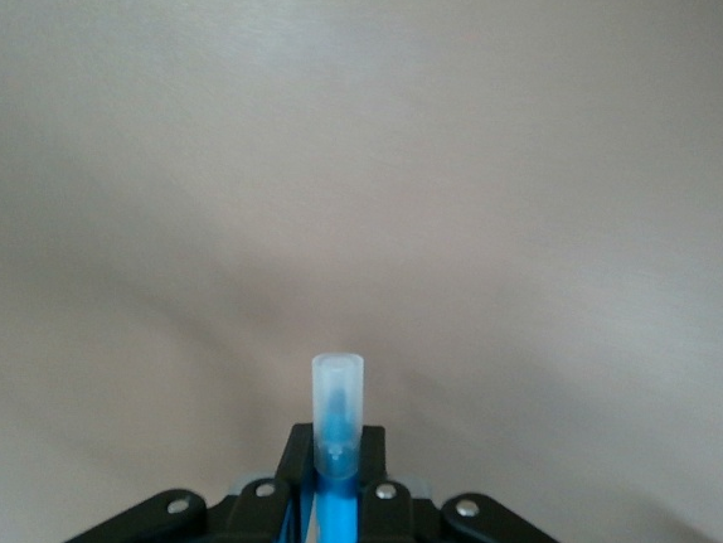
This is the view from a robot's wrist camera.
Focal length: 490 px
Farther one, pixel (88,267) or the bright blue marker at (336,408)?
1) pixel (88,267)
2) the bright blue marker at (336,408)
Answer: 1
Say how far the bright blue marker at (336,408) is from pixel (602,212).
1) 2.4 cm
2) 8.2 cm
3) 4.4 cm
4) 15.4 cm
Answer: 4
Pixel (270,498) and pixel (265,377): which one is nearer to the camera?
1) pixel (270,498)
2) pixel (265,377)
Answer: 1
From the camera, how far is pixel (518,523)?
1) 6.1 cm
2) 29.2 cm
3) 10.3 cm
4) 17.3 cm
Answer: 3
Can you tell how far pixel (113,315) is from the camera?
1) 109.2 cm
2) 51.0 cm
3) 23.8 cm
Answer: 3
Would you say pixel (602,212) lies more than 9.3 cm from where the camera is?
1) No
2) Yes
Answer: 2
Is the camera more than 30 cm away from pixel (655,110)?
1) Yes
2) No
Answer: 2
